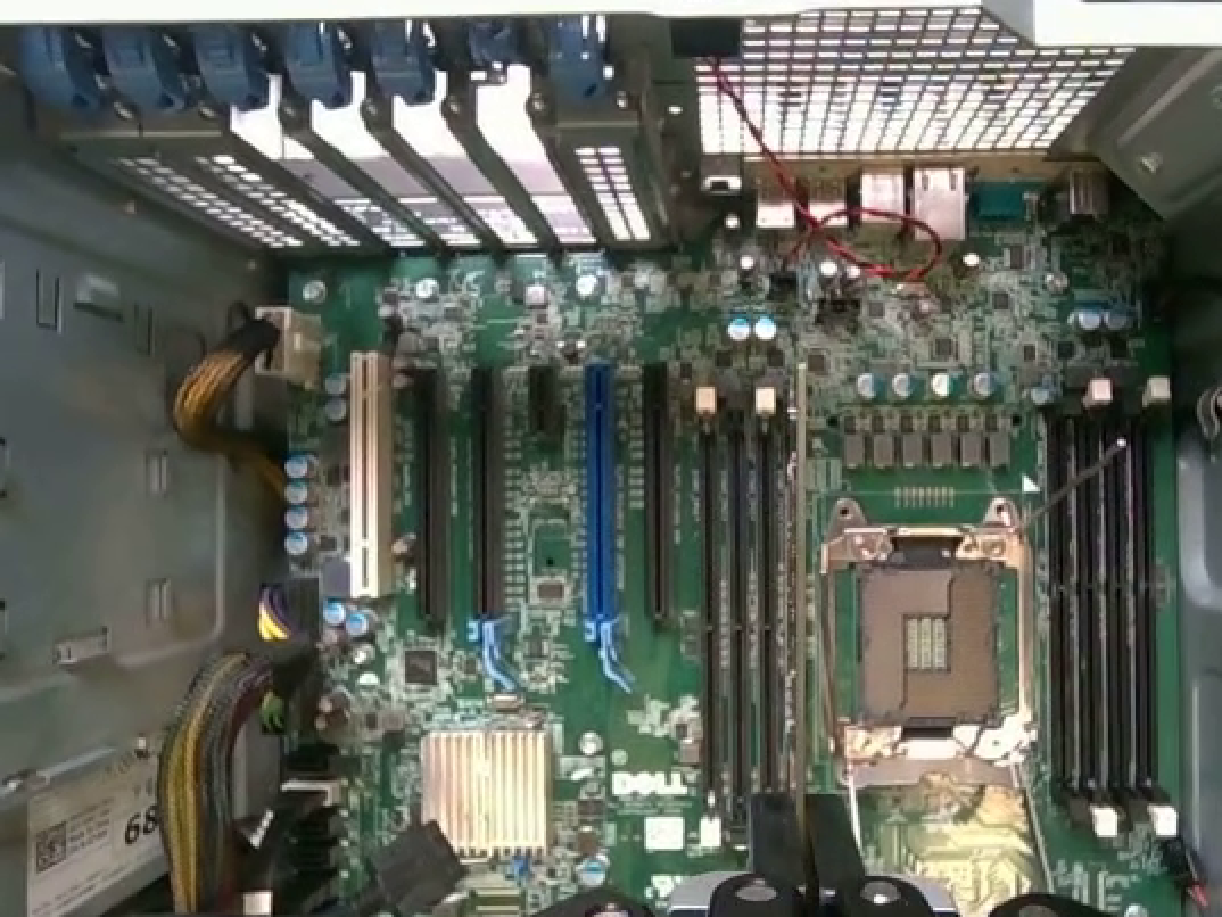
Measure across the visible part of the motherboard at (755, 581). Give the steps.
Actual size ≈ 30.7 cm
Endpoints: (322, 614), (1175, 551)
Apparent size = √((1175 − 322)² + (614 − 551)²) = 855 px
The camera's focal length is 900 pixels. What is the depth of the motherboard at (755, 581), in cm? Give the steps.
Distance from the camera = focal length × actual size / apparent size = 900 × 30.7 / 855 = 32.3 cm
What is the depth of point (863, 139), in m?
0.278
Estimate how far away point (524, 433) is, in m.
0.326
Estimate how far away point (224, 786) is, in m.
0.246
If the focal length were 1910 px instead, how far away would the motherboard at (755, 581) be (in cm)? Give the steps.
Distance from the camera = focal length × actual size / apparent size = 1910 × 30.7 / 855 = 68.6 cm
